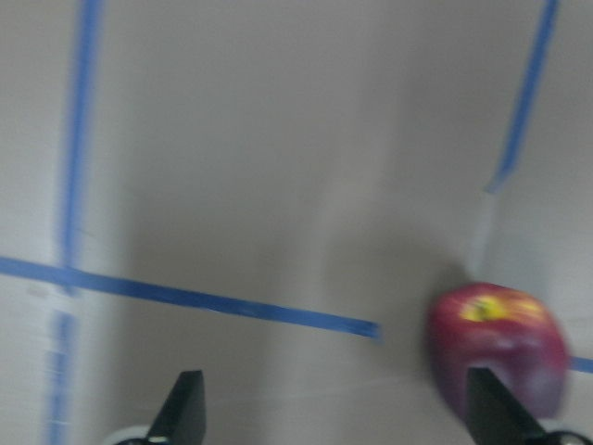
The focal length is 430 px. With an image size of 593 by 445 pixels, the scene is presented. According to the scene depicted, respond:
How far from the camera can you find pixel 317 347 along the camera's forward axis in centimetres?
27.6

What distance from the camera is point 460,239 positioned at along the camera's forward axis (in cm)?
27.2

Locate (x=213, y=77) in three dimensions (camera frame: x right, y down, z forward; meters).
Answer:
(-0.047, -0.081, 0.238)

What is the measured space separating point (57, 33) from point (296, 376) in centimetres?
24.1

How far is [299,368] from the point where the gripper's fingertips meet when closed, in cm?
12.3

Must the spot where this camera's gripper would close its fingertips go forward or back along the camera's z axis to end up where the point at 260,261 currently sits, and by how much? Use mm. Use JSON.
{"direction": "forward", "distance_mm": 101}

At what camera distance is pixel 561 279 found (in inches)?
11.22

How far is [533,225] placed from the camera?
0.276 metres

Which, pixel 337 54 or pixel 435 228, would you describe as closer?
pixel 337 54

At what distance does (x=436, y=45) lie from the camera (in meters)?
0.248

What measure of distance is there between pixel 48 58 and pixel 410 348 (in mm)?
272

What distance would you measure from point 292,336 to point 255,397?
47 millimetres

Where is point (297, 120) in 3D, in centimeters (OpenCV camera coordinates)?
(-0.1, -6.0, 24.8)

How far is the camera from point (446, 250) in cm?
27.3

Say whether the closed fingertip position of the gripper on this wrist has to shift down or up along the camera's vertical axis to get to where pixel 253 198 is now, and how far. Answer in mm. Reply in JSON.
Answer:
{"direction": "up", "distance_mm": 72}

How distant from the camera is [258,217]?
25.6 centimetres

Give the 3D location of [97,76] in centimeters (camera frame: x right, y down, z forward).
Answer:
(-10.9, -8.0, 23.2)

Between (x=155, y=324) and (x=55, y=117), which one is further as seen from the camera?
(x=155, y=324)

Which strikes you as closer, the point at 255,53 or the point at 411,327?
the point at 255,53

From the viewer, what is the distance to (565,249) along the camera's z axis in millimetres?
281

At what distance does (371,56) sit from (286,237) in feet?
0.380

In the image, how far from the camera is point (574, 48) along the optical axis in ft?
0.843

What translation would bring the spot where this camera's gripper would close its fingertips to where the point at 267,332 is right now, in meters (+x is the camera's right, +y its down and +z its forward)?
(-0.032, 0.011, 0.110)

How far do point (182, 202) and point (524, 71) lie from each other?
21.8 centimetres

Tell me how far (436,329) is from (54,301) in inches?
9.21
